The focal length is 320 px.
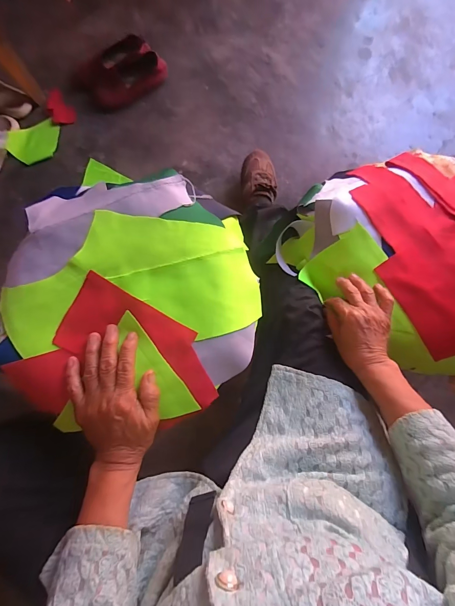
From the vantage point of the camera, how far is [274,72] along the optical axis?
3.050 ft

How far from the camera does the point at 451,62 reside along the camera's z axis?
0.964 m

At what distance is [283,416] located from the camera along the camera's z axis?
0.449m

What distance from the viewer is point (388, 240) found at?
50.9cm

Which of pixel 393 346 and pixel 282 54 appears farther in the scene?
pixel 282 54

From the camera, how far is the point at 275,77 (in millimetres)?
929

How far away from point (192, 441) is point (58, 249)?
0.530m

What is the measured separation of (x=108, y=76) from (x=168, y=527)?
3.431 feet

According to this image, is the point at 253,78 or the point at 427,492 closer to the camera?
the point at 427,492

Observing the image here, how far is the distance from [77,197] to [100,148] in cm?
58.9

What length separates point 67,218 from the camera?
15.81 inches

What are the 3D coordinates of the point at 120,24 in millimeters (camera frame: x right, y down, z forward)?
(-327, -855, 985)

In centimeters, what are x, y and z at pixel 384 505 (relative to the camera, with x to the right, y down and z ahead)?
(18.6, 24.0, 38.1)

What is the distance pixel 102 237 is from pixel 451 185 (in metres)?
0.558

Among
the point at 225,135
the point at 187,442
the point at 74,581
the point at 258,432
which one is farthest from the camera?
the point at 225,135

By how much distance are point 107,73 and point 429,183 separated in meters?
0.860

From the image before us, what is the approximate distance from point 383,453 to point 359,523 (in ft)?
0.413

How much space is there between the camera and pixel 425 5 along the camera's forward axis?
3.226 feet

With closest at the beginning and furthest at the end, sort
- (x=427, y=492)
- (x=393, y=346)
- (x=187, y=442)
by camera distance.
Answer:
(x=427, y=492)
(x=393, y=346)
(x=187, y=442)

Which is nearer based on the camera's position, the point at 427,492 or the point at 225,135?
the point at 427,492

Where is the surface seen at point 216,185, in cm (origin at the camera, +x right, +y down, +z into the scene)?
(-3.1, -32.6, 89.0)

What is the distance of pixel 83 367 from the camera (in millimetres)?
383

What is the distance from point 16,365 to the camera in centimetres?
38.9
